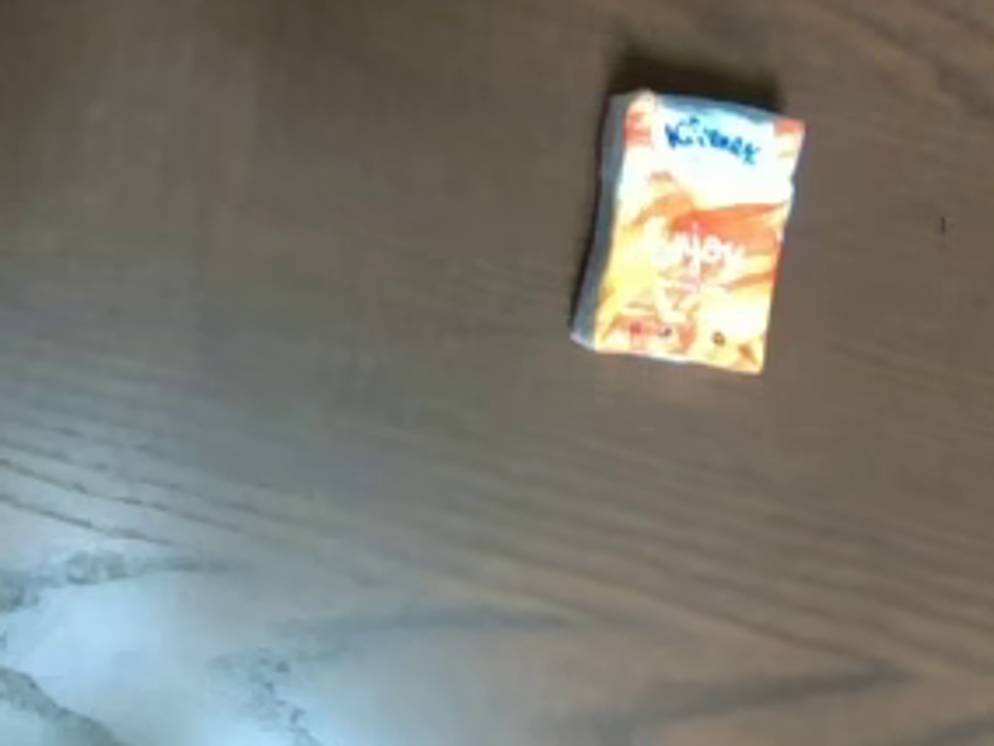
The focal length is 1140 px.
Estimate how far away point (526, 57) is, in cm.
32.9
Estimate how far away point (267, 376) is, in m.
0.329
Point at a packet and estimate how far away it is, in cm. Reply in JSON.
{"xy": [701, 155], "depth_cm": 30.9}
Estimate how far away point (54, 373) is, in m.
0.319
